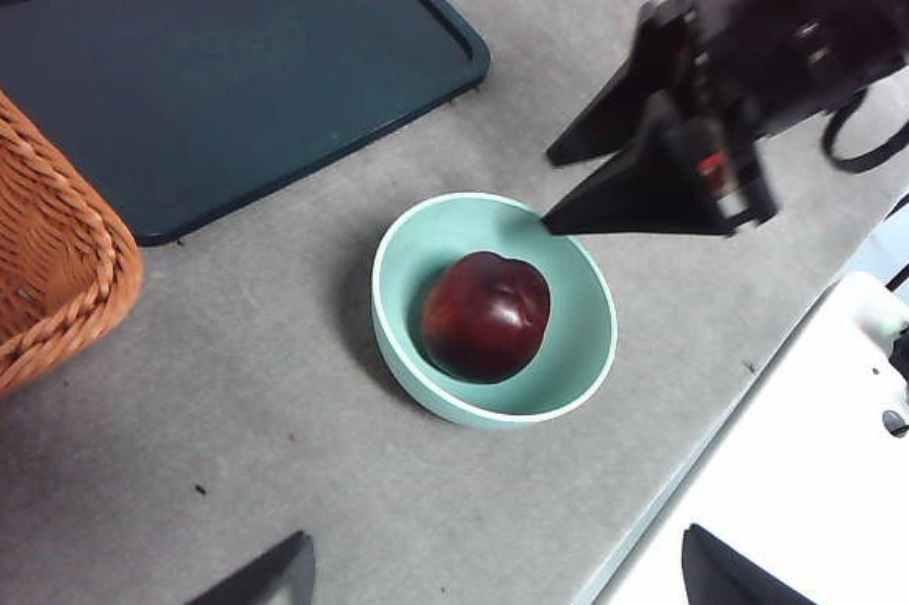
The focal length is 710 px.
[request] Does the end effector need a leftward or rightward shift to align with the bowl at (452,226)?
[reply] Left for the bowl at (452,226).
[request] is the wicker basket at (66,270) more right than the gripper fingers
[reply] no
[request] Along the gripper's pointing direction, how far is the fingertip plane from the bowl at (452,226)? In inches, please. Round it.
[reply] Around 10 inches forward.
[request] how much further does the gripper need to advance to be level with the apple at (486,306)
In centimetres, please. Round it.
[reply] Close to 21 centimetres.
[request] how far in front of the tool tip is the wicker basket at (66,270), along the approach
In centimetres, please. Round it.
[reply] 17 centimetres ahead.
